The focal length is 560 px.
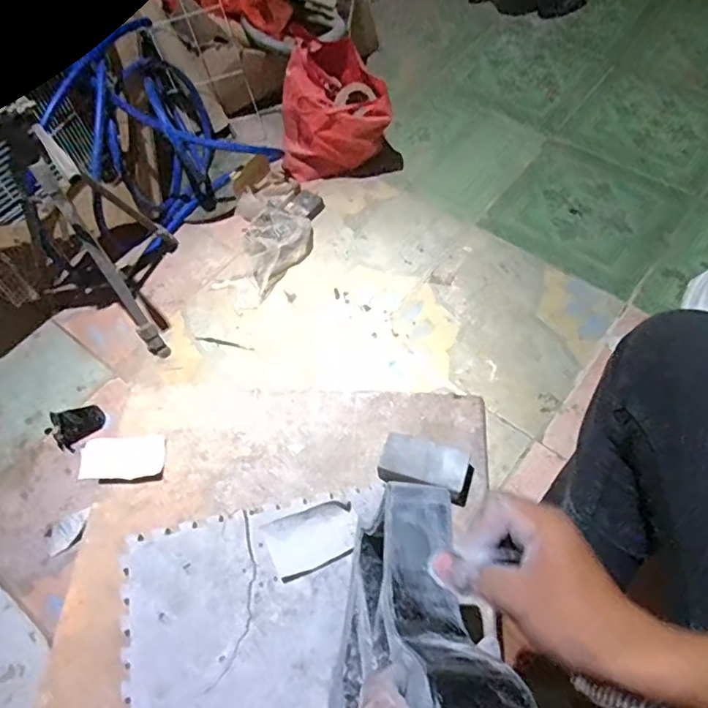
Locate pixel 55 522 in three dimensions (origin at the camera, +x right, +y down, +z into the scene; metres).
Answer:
(-0.551, 0.311, 1.033)

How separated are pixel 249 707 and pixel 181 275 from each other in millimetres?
996

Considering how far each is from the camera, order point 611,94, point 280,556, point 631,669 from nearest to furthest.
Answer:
1. point 631,669
2. point 280,556
3. point 611,94

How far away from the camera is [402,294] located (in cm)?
125.6

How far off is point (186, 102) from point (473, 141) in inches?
29.82

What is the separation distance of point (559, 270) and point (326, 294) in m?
0.534

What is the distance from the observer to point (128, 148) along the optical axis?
1.280m

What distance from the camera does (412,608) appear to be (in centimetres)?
33.1

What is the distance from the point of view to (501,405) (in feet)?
3.636

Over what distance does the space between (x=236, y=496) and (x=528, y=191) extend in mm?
1055

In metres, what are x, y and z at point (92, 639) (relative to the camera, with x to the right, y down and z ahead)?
(-0.263, 0.288, 0.563)

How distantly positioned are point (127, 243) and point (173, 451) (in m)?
0.722

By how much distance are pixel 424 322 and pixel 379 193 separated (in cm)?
42.1

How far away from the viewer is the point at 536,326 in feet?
3.952

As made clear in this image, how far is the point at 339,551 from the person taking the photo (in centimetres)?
58.3

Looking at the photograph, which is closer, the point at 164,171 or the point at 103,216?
the point at 103,216

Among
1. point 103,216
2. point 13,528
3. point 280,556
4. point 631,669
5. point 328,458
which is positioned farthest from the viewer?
point 103,216

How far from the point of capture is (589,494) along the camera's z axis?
21.70 inches

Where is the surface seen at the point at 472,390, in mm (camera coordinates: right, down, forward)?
(238, 73, 1128)

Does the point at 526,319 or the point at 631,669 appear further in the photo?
the point at 526,319

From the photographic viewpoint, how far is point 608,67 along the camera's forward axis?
156.2cm

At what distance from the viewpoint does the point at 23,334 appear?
124.2 cm
